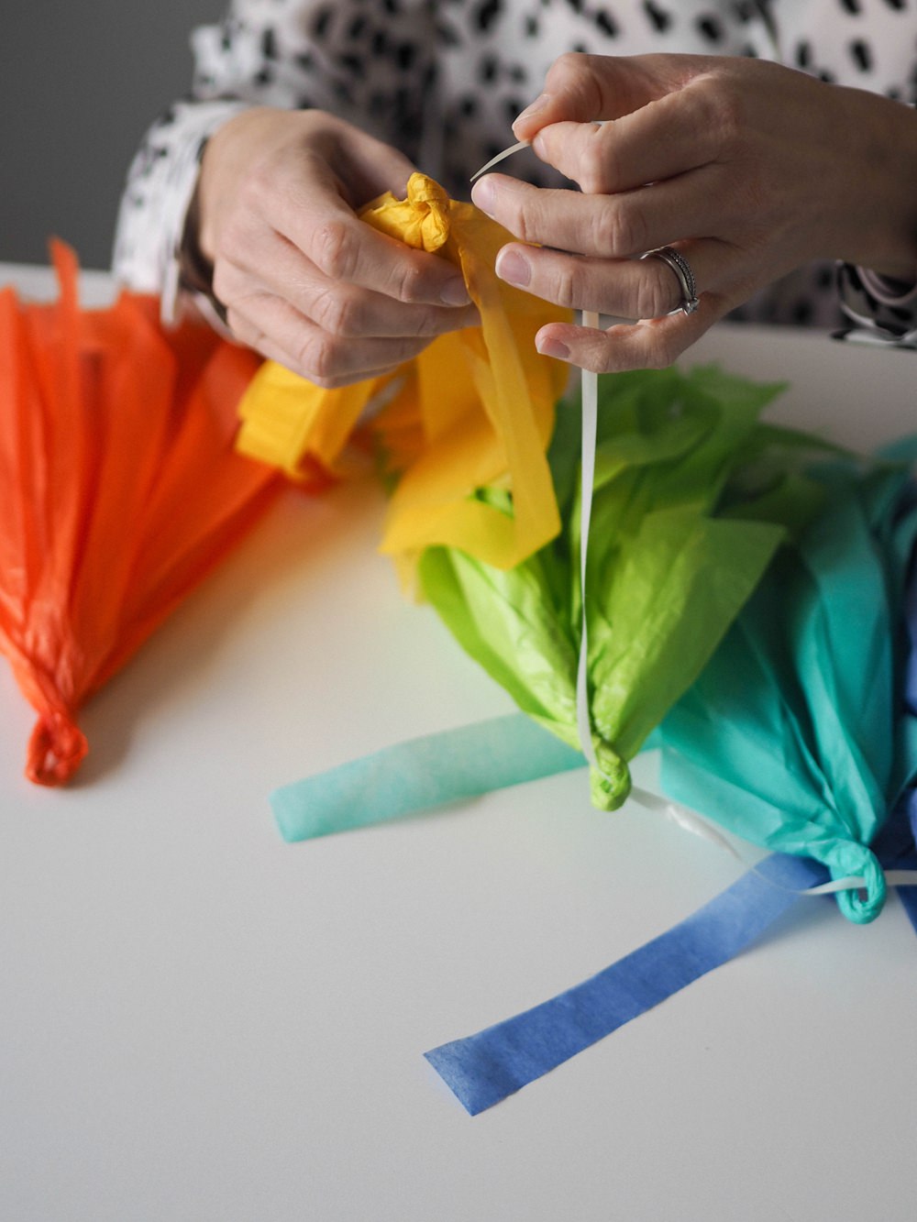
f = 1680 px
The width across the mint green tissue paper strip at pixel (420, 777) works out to 2.8 cm.
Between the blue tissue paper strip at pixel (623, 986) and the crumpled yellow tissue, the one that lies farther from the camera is the crumpled yellow tissue.
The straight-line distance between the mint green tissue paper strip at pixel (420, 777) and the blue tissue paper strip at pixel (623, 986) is 12.0 cm.
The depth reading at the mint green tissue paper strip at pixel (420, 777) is 66.7 cm.
